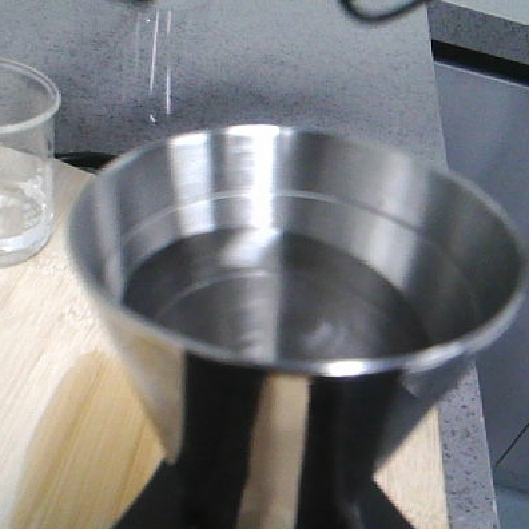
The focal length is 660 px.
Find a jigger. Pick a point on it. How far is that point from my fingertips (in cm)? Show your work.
Where the fingertips would meet: at (260, 481), depth ≈ 11.6 cm
Jigger: at (295, 286), depth ≈ 10.8 cm
Forward = object depth − fingertip depth = 10.8 − 11.6 = -0.8 cm
Right of the fingertips ≈ 0.6 cm
Down from the fingertips ≈ -3.4 cm
Straight-line distance = √(forward² + right² + down²) = √((-0.8)² + 0.6² + (-3.4)²) = 3.5 cm
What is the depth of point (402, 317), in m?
0.10
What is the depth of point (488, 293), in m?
0.09
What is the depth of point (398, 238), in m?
0.10
